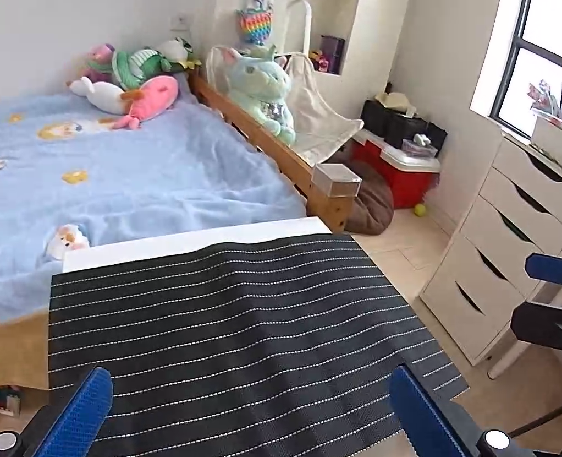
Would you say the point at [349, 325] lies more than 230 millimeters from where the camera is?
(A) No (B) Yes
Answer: B
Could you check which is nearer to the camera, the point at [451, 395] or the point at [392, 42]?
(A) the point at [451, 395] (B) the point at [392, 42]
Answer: A
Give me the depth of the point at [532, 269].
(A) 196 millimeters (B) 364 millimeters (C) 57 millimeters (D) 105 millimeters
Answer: A
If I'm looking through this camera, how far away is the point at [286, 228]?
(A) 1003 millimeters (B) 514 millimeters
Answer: B
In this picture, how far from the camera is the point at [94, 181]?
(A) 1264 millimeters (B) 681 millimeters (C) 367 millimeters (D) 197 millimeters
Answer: B
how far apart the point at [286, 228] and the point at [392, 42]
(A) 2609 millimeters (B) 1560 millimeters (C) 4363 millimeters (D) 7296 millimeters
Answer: B
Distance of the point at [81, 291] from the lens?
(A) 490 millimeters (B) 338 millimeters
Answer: B
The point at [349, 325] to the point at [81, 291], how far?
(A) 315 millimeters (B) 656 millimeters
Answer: A
